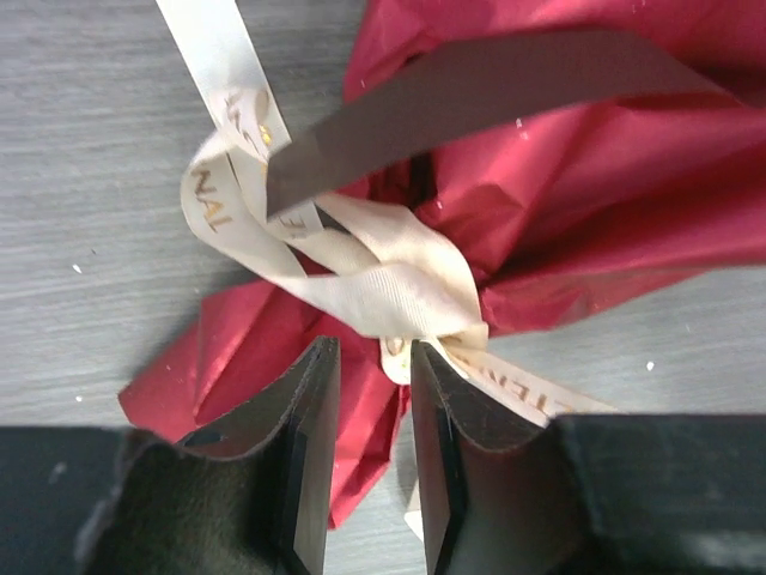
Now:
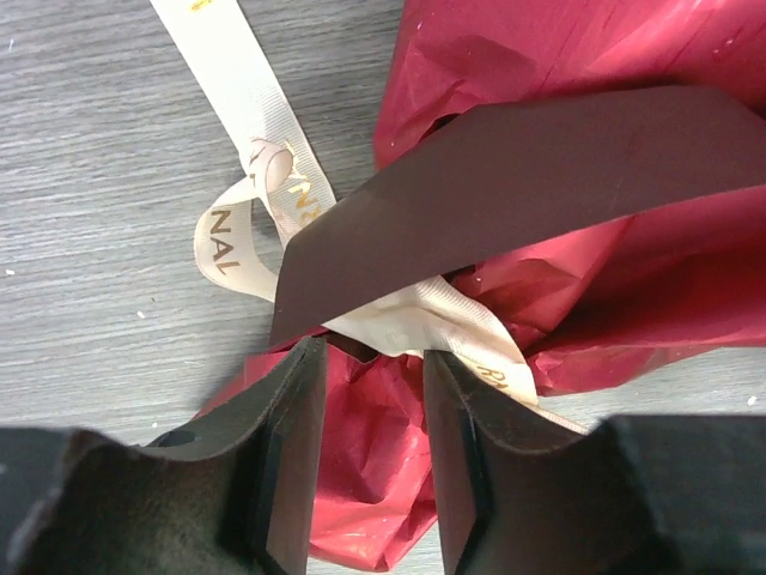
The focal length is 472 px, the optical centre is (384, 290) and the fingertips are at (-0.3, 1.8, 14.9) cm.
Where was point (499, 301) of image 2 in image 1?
[456, 236]
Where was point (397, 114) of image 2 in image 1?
[369, 56]
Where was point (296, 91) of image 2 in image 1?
[264, 44]
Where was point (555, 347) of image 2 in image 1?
[500, 283]
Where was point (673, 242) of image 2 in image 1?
[597, 191]
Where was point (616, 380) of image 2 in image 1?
[549, 322]
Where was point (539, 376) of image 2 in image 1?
[486, 315]
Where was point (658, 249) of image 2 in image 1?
[586, 195]
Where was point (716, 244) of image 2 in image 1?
[631, 192]
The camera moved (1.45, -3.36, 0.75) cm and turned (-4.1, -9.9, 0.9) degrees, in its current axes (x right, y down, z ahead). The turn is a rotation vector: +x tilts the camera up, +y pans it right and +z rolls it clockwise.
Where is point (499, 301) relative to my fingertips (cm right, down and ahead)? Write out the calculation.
Same point in image 1: (456, 236)
Lens distortion: small
Corrected for the turn = (456, 236) rotated by (4.1, 9.9, -0.9) degrees = (543, 196)
Parallax in y = 196 - 301 = -105 px
Pixels from centre = 196 - 290 = -94 px
Depth = (focal length * move down - pixels from centre * move ahead) / parallax = (472 * (-3.36) - (-94) * 0.75) / (-105) = (-1585.92 - (-70.5)) / (-105) = -1515.42 / (-105) = 14.4 cm
Right of the camera = (x - centre x) * depth / focal length = (499 - 384) * 14.4 / 472 = 3.5 cm
Down from the camera = (y - centre y) * depth / focal length = (301 - 290) * 14.4 / 472 = 0.3 cm
Offset = (right, down, depth) - fingertips = (3.5, 0.3, 14.4) - (-0.3, 1.8, 14.9) = (3.8, -1.5, -0.5) cm
Is that point where the fingertips would close? maybe
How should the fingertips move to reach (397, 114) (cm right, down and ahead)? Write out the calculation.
Same point in image 1: (369, 56)
Lens distortion: small
Corrected for the turn = (369, 56) rotated by (4.1, 9.9, -0.9) degrees = (448, 9)
Parallax in y = 9 - 114 = -105 px
Pixels from centre = 9 - 290 = -281 px
Depth = (focal length * move down - pixels from centre * move ahead) / parallax = (472 * (-3.36) - (-281) * 0.75) / (-105) = (-1585.92 - (-210.75)) / (-105) = -1375.17 / (-105) = 13.1 cm
Right of the camera = (x - centre x) * depth / focal length = (397 - 384) * 13.1 / 472 = 0.4 cm
Down from the camera = (y - centre y) * depth / focal length = (114 - 290) * 13.1 / 472 = -4.9 cm
Offset = (right, down, depth) - fingertips = (0.4, -4.9, 13.1) - (-0.3, 1.8, 14.9) = (0.7, -6.7, -1.8) cm
Is that point where the fingertips would close? no
